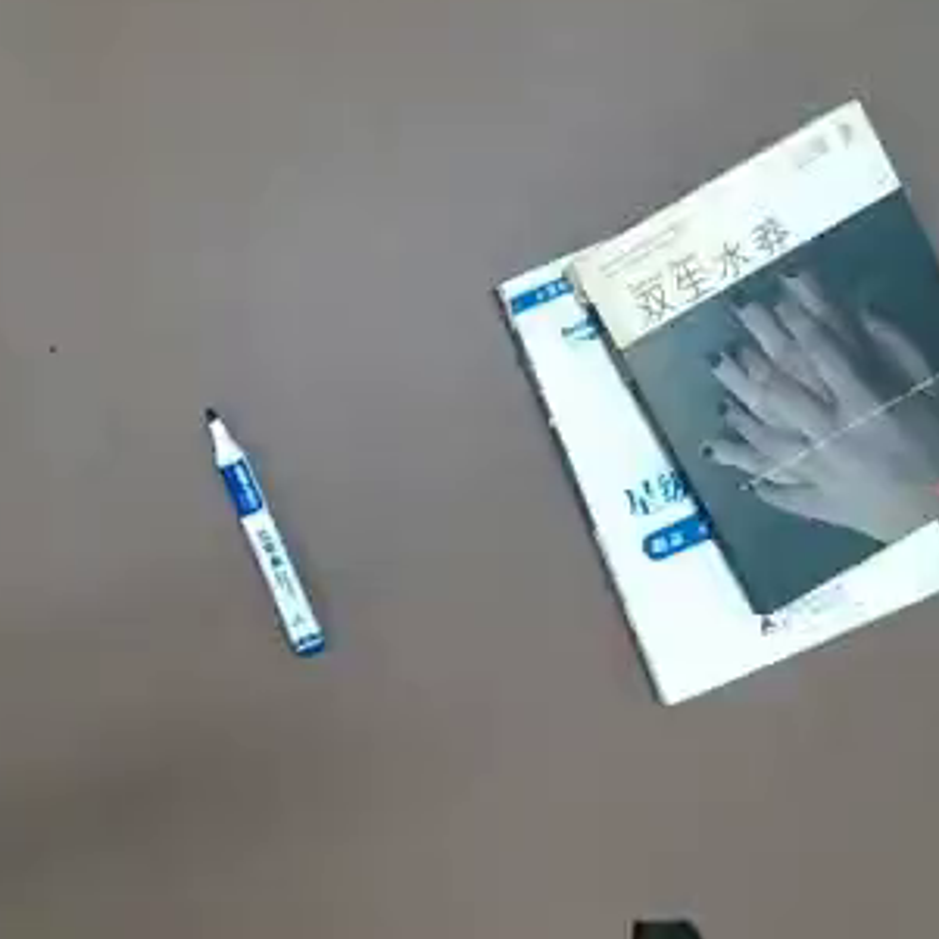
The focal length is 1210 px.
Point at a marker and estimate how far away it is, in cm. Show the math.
Position in the image: (257, 519)
Edge pixels: (208, 409), (312, 653)
Apparent span = sqrt((312 - 208)^2 + (653 - 409)^2) = 265 px
Real span ≈ 13.6 cm
Distance from the camera = focal length * real span / apparent span = 1210 * 13.6 / 265 = 62.1 cm
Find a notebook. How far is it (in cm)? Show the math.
Position in the image: (781, 316)
Edge pixels: (711, 182), (904, 534)
Apparent span = sqrt((904 - 711)^2 + (534 - 182)^2) = 401 px
Real span ≈ 20.8 cm
Distance from the camera = focal length * real span / apparent span = 1210 * 20.8 / 401 = 62.8 cm
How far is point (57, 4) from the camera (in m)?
0.609
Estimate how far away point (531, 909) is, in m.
0.650
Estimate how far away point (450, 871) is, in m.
0.647
